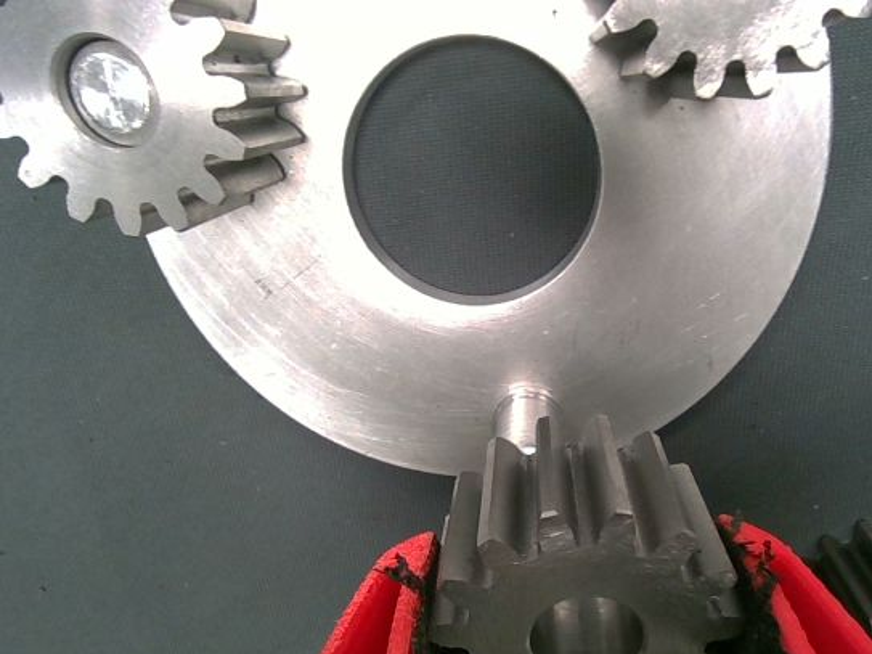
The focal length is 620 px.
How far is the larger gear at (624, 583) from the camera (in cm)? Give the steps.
Physical size: about 3.7 cm
Opposite edges: (441, 567), (732, 593)
Size in the image = sqrt((732 - 441)^2 + (593 - 567)^2) = 292 px
Depth = focal length * physical size / size in the image = 620 * 3.7 / 292 = 7.9 cm
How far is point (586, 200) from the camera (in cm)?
12.7
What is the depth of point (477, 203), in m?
0.128
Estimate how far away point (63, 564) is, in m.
0.175
